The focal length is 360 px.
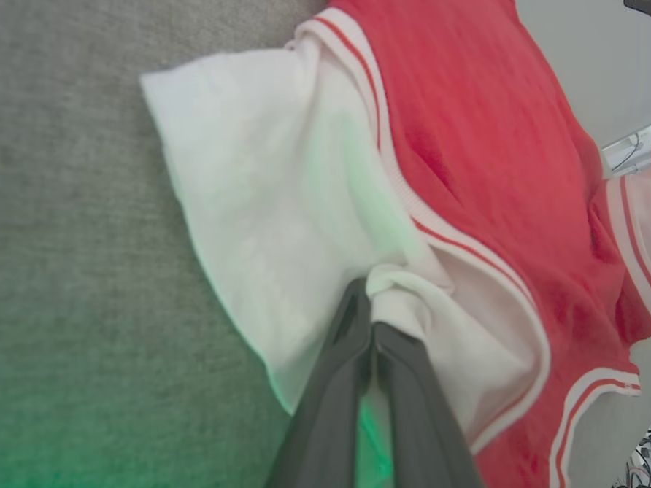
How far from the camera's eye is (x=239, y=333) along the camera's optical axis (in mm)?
83

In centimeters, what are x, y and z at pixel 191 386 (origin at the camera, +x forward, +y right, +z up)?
(7.7, -2.6, -2.8)

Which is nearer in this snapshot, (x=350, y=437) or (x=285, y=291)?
(x=350, y=437)

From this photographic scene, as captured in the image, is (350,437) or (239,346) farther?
(239,346)

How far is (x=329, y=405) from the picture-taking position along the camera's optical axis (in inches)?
2.51

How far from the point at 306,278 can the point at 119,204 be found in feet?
0.13

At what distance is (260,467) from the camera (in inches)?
3.22

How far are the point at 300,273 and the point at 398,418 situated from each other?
3.8 centimetres

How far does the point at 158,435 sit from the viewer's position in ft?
0.24

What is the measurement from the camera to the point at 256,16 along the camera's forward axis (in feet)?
0.34

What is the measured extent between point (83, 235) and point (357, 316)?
55 mm

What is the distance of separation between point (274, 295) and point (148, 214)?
0.099ft

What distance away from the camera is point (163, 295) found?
0.250 ft

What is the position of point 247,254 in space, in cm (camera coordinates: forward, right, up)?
(8.1, -1.7, -0.2)

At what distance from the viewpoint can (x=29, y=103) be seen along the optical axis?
0.07m

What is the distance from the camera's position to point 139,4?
0.09 meters
